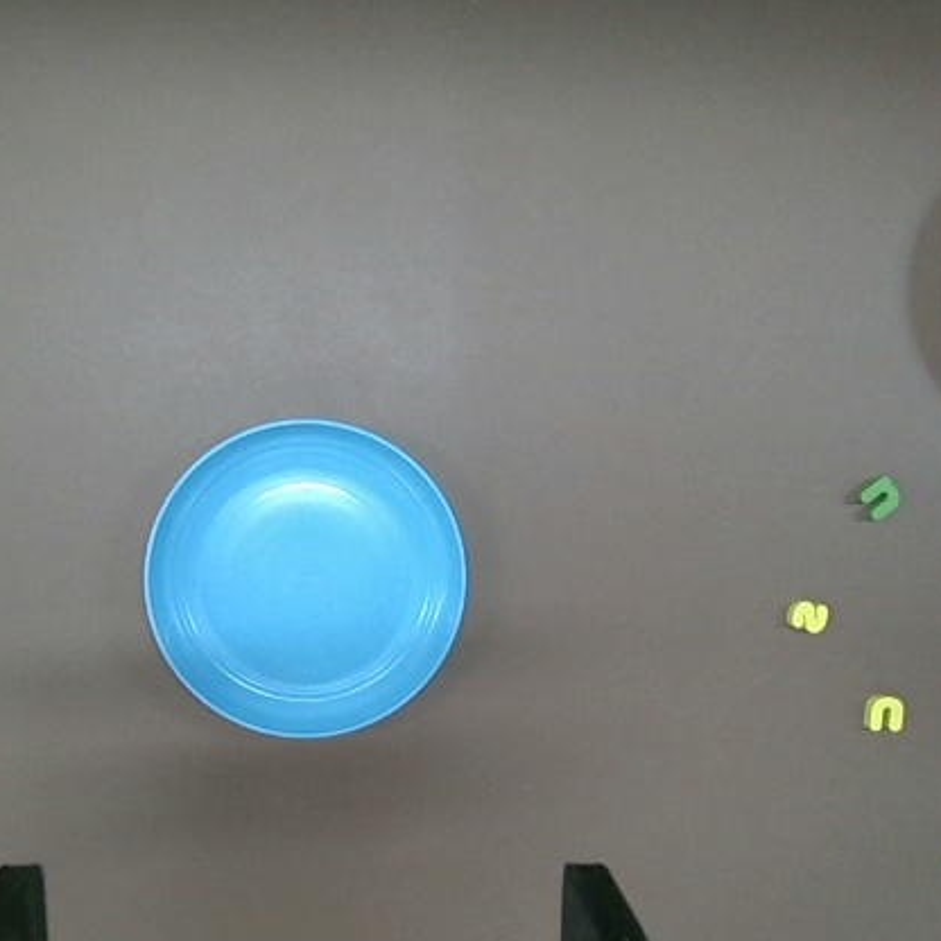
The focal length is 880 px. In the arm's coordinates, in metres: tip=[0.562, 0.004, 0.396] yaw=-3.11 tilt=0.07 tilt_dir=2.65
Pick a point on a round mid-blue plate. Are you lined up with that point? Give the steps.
Round mid-blue plate: at (306, 555)
Going straight down, the gripper lands at: (307, 574)
Offset right in the picture: about -0.001 m
Offset up in the picture: about 0.012 m
Picture right, in the arm's axes = (cos(yaw), sin(yaw)) = (cos(-3.11), sin(-3.11)) = (-1.000, -0.032)
Picture up, in the arm's axes = (-sin(yaw), cos(yaw)) = (0.032, -1.000)
Move = offset right * picture right + offset up * picture up = -0.001 * (-1.000, -0.032) + 0.012 * (0.032, -1.000) = (0.001, -0.012) m
New position = tip + move = (0.562, 0.004) + (0.001, -0.012) = (0.563, -0.008) m
Length of the move = sqrt(0.001^2 + (-0.012)^2) = 0.012 m
Lined up (within 0.02 m)? 0.012 < 0.02, so yes
